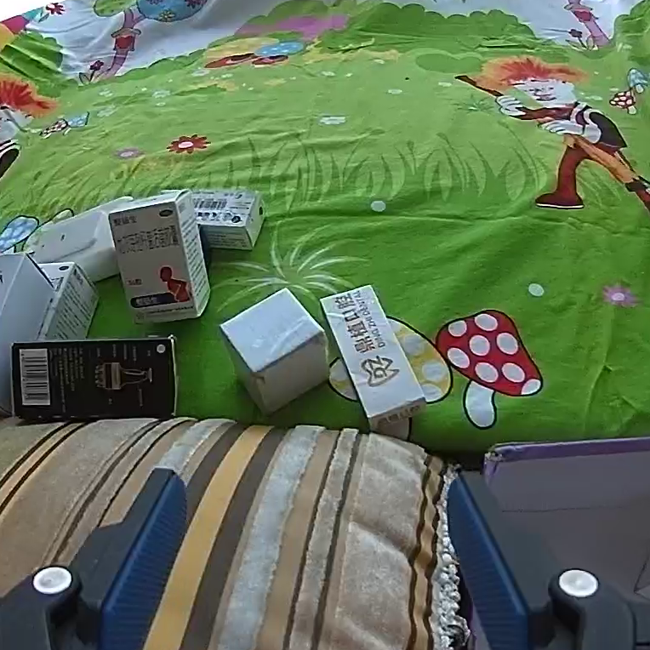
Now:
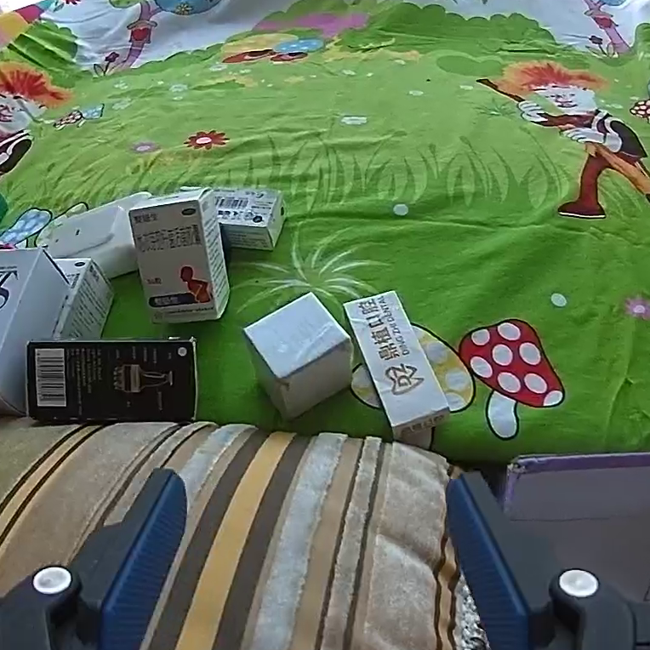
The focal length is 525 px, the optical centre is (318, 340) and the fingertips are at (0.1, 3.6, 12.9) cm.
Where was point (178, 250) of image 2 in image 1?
[157, 251]
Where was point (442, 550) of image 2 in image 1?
[418, 538]
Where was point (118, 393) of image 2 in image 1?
[100, 390]
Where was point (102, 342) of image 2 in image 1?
[84, 341]
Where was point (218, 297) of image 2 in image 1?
[197, 296]
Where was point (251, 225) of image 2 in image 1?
[230, 225]
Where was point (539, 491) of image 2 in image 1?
[519, 480]
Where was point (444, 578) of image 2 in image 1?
[420, 566]
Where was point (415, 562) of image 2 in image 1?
[389, 549]
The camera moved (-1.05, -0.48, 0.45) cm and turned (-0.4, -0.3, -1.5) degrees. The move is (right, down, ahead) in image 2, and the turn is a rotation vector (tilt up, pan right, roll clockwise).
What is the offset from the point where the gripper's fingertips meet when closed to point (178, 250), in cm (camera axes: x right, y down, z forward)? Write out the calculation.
Same point in image 1: (157, 251)
Lens distortion: too large to triangulate
Depth by eye ≈ 26.9 cm
Right of the camera ≈ -7.4 cm
Down from the camera ≈ -4.8 cm
Offset = (right, down, depth) - fingertips = (-7.4, -4.8, 26.9) - (0.1, 3.6, 12.9) = (-7.5, -8.4, 14.0) cm
Between the fingers? no
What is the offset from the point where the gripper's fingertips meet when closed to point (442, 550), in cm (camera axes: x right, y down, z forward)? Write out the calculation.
Same point in image 1: (418, 538)
Lens distortion: too large to triangulate
Depth by eye ≈ 19.6 cm
Right of the camera ≈ 5.0 cm
Down from the camera ≈ 8.5 cm
Offset = (right, down, depth) - fingertips = (5.0, 8.5, 19.6) - (0.1, 3.6, 12.9) = (4.9, 4.9, 6.7) cm
Between the fingers? no
